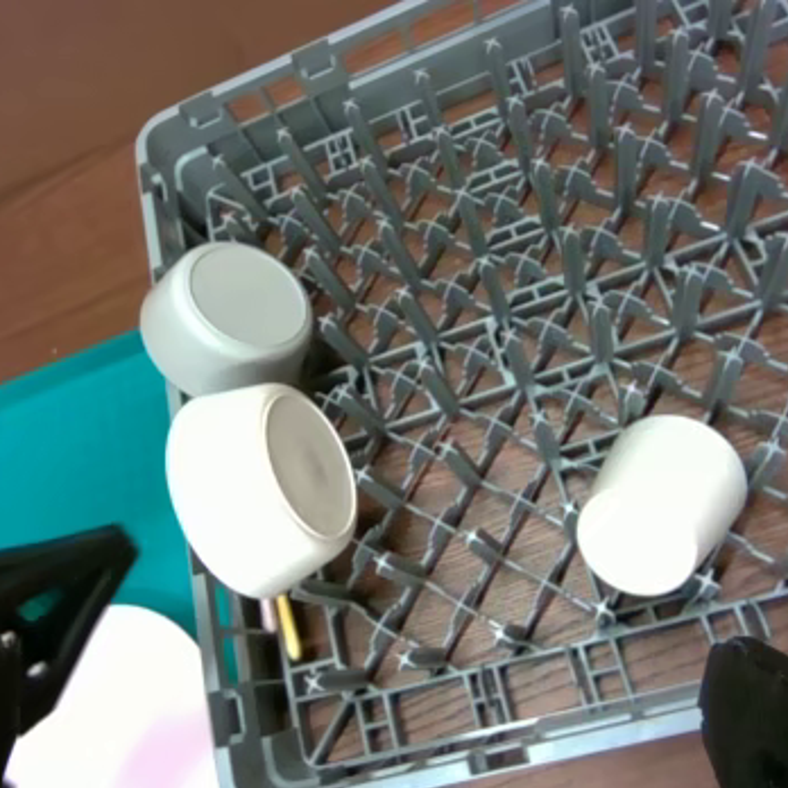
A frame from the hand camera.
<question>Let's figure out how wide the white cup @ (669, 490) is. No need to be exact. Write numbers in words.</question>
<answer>six centimetres</answer>
